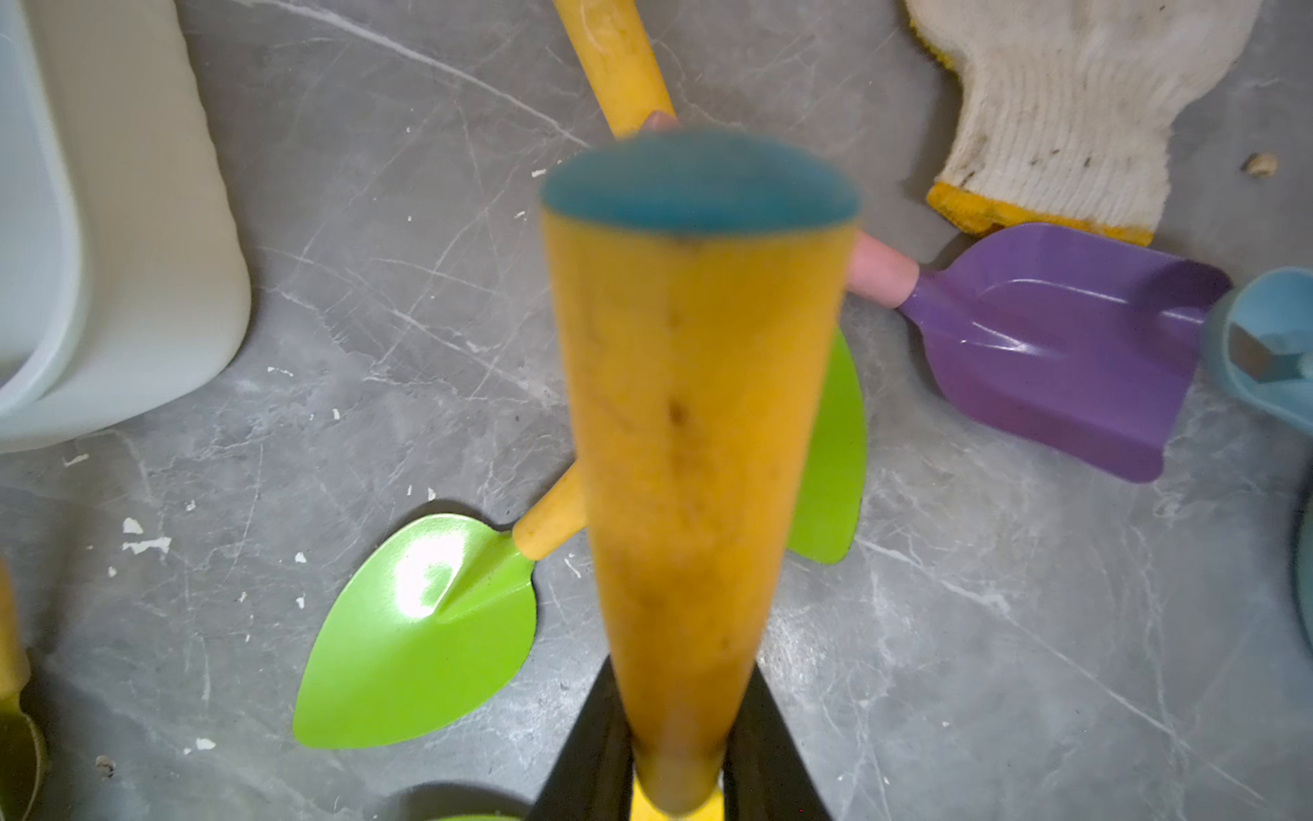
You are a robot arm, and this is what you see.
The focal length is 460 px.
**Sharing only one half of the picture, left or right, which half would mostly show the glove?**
right

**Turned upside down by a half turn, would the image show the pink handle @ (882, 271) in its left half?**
yes

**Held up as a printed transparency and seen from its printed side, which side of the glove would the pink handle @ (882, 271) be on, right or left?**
left

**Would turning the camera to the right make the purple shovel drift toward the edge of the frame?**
no

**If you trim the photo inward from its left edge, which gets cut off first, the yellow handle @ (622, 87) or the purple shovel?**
the yellow handle

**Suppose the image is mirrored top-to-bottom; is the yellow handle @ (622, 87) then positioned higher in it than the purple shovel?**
no

